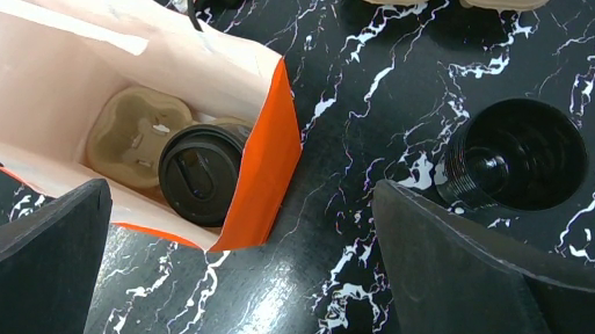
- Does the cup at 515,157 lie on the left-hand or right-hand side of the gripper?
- Right.
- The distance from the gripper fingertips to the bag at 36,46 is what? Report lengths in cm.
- Approximately 27.2 cm.
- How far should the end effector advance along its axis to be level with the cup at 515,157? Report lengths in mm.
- Approximately 160 mm.
